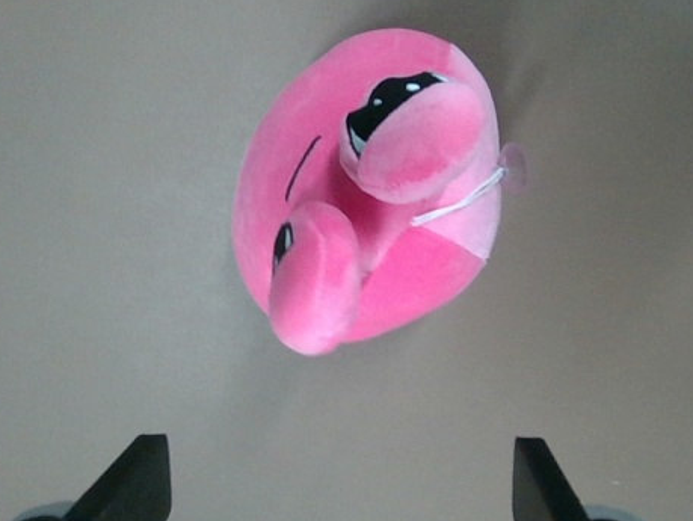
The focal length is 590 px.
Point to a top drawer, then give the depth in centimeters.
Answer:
The camera can't see the top drawer from here.
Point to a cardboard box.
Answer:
This image doesn't seem to have a cardboard box in it.
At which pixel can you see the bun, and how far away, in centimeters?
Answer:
The camera can't see the bun from here.
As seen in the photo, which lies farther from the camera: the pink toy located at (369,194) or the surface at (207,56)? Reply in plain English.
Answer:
Depth comparison of the pink toy located at (369,194) and the surface at (207,56): the farther is the surface at (207,56).
